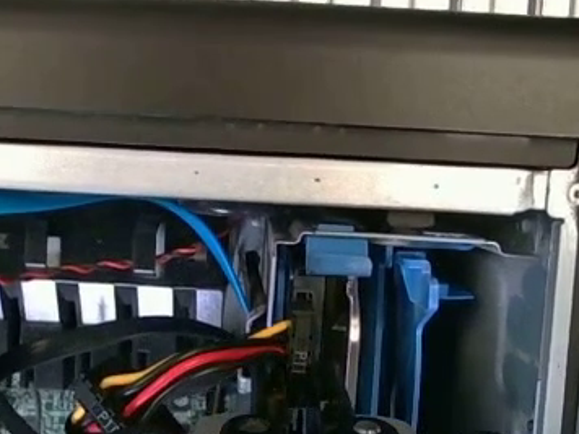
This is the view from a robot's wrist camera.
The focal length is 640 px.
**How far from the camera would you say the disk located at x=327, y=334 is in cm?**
17.4 cm

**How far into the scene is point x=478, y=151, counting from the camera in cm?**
15.2 cm

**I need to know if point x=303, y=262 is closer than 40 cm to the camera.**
yes

